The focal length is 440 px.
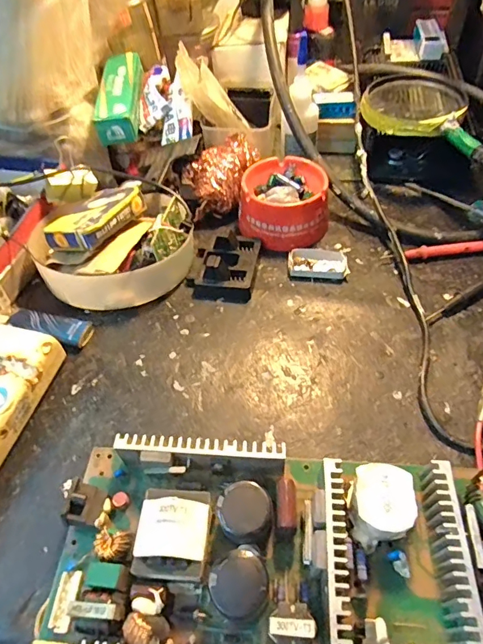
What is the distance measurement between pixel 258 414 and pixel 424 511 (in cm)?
11.5

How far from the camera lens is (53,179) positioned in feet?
1.251

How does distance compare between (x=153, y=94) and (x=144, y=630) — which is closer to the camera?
(x=144, y=630)

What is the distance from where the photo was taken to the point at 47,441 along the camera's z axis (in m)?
0.296

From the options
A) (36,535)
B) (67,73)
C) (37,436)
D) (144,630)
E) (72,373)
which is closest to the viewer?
(144,630)

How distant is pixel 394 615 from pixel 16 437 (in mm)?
247

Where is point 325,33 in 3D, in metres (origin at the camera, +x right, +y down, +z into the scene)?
(0.094, -0.325, 0.494)

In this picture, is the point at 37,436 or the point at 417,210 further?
the point at 417,210

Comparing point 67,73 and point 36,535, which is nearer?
point 36,535

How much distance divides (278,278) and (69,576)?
0.264 metres

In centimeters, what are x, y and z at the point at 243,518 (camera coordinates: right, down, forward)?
(0.1, 10.4, 23.1)

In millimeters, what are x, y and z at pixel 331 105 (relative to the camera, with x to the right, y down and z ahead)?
(98, -234, 474)

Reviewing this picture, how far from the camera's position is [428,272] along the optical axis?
384 mm

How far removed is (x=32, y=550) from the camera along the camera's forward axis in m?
0.257

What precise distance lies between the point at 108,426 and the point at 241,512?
116 millimetres

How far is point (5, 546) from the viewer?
0.848ft

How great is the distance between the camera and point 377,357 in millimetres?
332

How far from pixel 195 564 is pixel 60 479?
111 mm

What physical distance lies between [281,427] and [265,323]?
92mm

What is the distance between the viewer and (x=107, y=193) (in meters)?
0.404

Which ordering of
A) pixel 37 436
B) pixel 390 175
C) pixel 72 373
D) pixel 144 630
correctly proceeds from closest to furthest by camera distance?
pixel 144 630, pixel 37 436, pixel 72 373, pixel 390 175

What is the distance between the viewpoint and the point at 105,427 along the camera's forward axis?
0.983 ft

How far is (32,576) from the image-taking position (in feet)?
0.815
